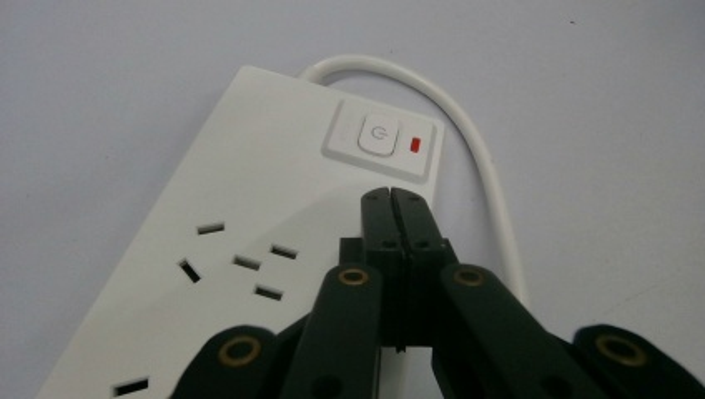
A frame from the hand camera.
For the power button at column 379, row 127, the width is 1.3 cm.
